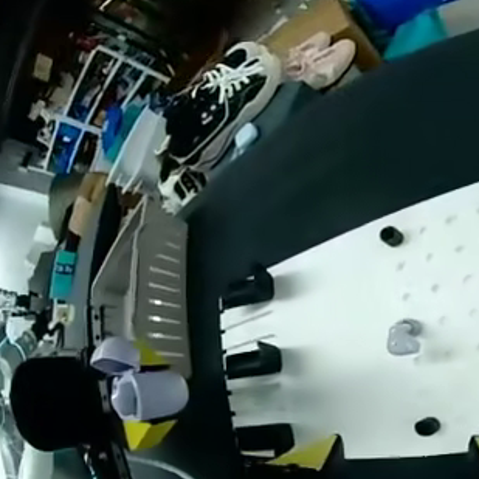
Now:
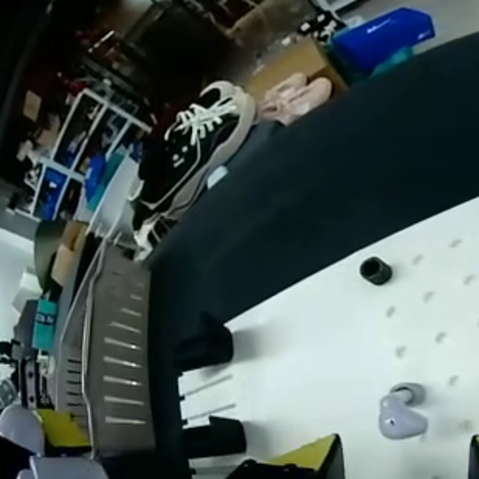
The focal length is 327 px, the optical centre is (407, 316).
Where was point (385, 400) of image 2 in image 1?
[392, 329]
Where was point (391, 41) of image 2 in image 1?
[415, 1]
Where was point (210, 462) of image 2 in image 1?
[247, 383]
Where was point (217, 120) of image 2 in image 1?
[245, 80]
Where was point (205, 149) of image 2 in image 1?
[233, 107]
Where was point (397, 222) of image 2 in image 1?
[410, 196]
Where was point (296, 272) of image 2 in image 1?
[327, 231]
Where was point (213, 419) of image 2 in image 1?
[261, 344]
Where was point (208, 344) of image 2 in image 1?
[255, 285]
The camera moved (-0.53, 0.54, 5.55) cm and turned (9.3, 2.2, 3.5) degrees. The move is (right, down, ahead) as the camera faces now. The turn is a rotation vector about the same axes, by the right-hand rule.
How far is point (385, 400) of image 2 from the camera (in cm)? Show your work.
Same point in image 1: (392, 329)
Lens distortion: small
Corrected for the turn = (392, 329) rotated by (-9.3, -2.2, -3.5) degrees = (381, 384)
Shift in y = 384 - 400 = -16 px
Pixels from centre = 384 - 316 = 68 px
Depth = (focal length · move down - pixels from centre · move ahead) / shift = (327 · 0.54 - 68 · 5.55) / (-16) = (176.58 - 377.4) / (-16) = -200.82 / (-16) = 12.6 cm
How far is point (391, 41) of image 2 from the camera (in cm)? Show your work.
Same point in image 1: (415, 1)
Lens distortion: too large to triangulate
Depth by eye ≈ 83.4 cm
